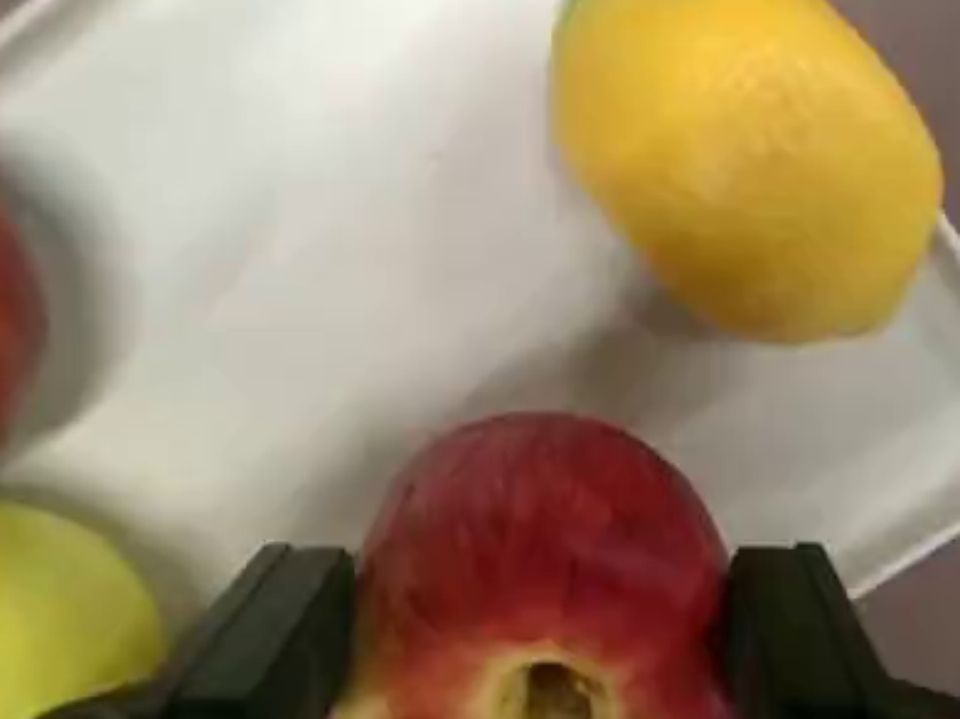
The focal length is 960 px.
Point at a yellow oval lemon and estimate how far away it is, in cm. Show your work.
Position in the image: (734, 126)
Edge pixels: (619, 227), (857, 32)
Size in the image = √((857 - 619)² + (227 - 32)²) = 308 px
True size ≈ 5.5 cm
Distance from the camera = focal length · true size / size in the image = 960 · 5.5 / 308 = 17.1 cm
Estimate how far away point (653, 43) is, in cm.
16.6
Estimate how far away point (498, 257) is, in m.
0.22
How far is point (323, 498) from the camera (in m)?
0.23
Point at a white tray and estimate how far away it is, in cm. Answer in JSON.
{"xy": [259, 129], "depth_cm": 21.7}
